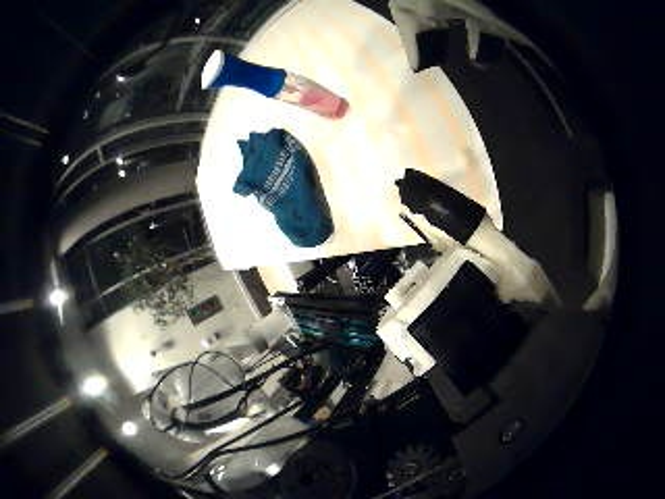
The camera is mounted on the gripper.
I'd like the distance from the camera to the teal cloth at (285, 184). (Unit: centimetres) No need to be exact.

38cm.

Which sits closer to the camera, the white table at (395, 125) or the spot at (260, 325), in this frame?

The white table at (395, 125).

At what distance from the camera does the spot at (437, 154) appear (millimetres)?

196mm.

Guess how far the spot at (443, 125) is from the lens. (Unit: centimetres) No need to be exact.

17cm.

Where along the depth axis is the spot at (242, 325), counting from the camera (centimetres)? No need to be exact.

281cm.

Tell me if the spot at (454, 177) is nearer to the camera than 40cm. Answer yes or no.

Yes.

